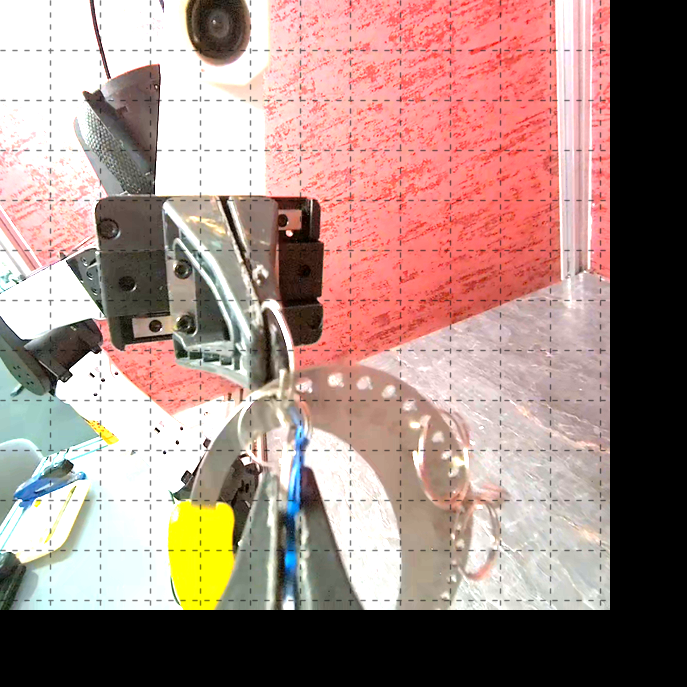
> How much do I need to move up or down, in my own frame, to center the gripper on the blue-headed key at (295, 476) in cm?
up 1.2 centimeters
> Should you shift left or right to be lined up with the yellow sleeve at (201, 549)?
left
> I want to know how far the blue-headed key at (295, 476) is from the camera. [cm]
8.4 centimeters
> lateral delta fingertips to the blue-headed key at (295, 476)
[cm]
right 0.5 centimeters
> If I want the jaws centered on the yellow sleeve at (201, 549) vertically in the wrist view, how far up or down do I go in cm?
down 0.7 centimeters
